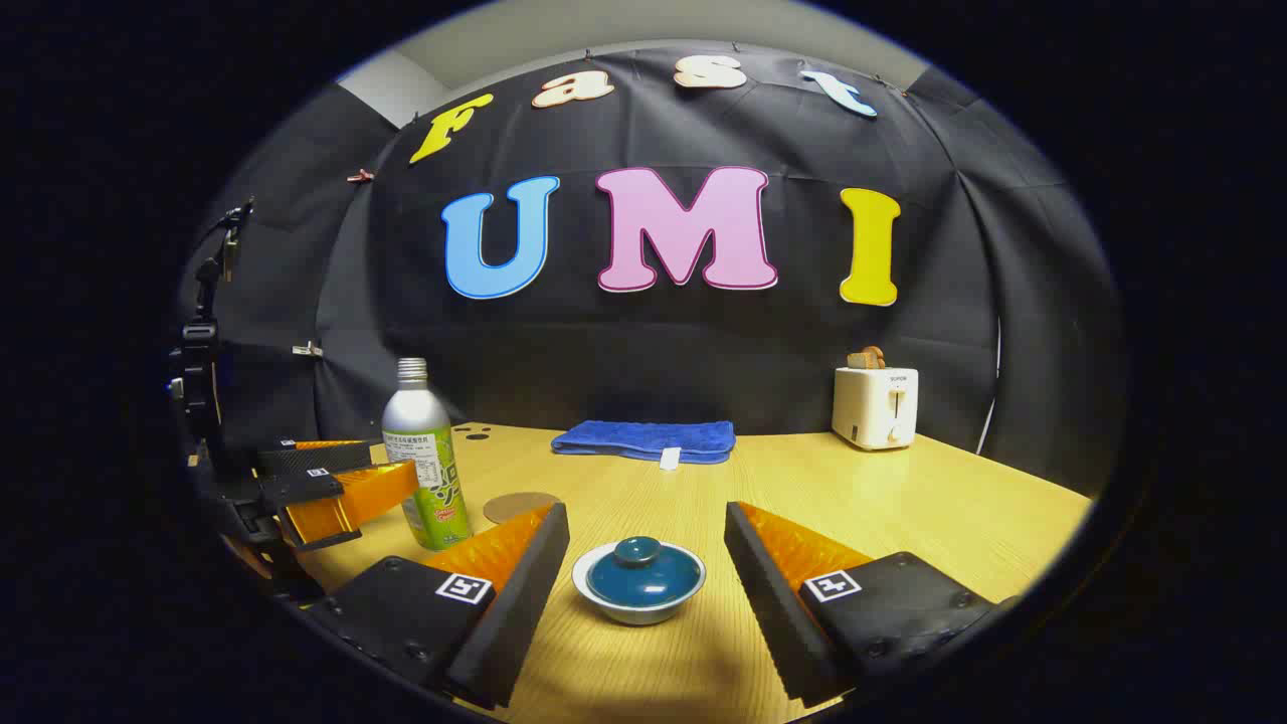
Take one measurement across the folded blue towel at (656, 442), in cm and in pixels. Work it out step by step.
Real span ≈ 36.4 cm
Opposite edges: (551, 442), (735, 442)
Span in pixels = 735 - 551 = 184 px
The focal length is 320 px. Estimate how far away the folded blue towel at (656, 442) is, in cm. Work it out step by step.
Distance = focal length × real span / span in pixels = 320 × 36.4 / 184 = 63.3 cm
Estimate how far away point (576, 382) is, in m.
0.72
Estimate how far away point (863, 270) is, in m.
0.56
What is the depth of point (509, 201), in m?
0.61
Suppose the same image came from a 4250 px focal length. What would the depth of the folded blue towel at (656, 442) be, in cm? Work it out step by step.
Distance = focal length × real span / span in pixels = 4250 × 36.4 / 184 = 840.8 cm
